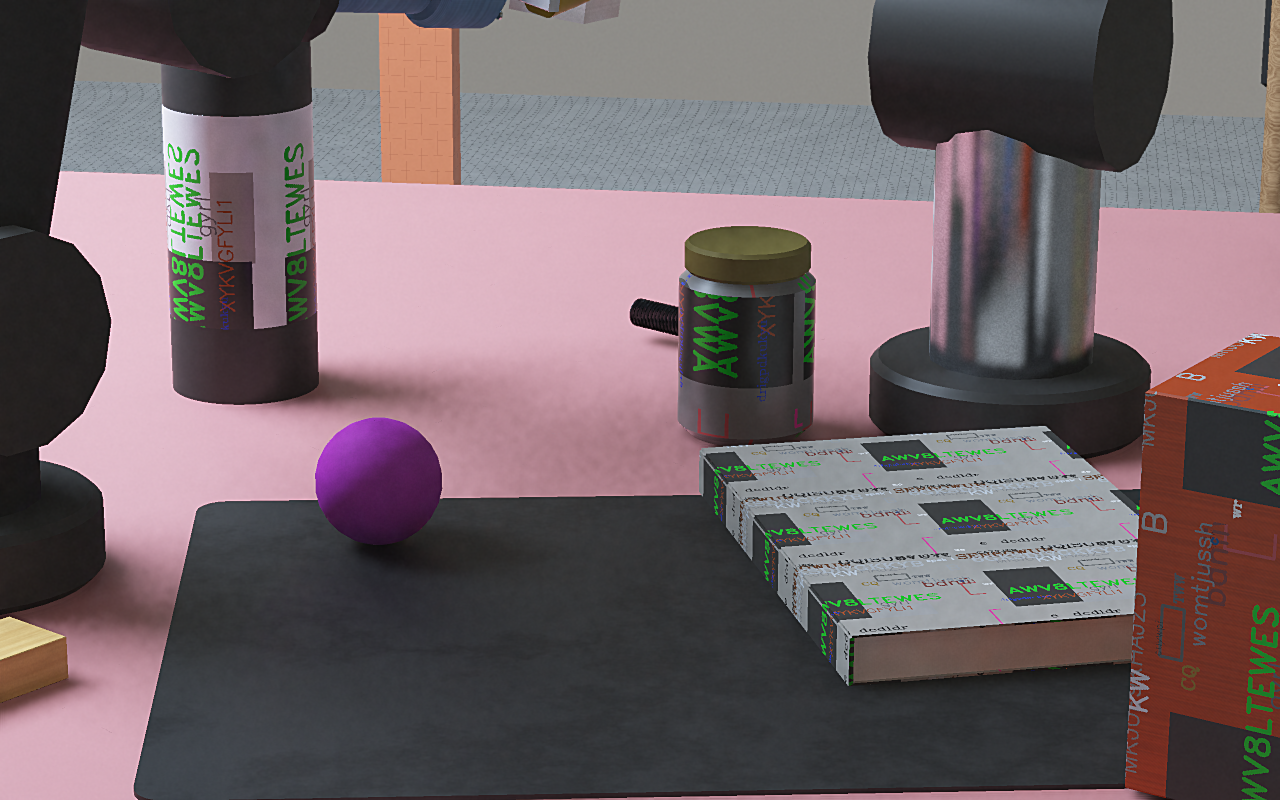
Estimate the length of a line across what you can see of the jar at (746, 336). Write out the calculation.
True size ~ 6.7 cm
Edges: (678, 336), (814, 336)
Apparent size = 814 - 678 = 136 px
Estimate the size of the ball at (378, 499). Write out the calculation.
True size ~ 5.6 cm
Edges: (378, 417), (378, 544)
Apparent size = 544 - 417 = 127 px
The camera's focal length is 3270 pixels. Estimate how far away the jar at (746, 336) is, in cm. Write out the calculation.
Distance from the camera = focal length * true size / apparent size = 3270 * 6.7 / 136 = 161.1 cm
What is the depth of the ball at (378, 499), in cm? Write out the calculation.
Distance from the camera = focal length * true size / apparent size = 3270 * 5.6 / 127 = 144.2 cm
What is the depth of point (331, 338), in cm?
179.4
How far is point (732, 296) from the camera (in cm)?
158.2
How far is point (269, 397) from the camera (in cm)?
167.7
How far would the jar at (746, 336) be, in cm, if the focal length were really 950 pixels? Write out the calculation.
Distance from the camera = focal length * true size / apparent size = 950 * 6.7 / 136 = 46.8 cm
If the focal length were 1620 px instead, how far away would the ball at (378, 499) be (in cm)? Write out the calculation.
Distance from the camera = focal length * true size / apparent size = 1620 * 5.6 / 127 = 71.4 cm
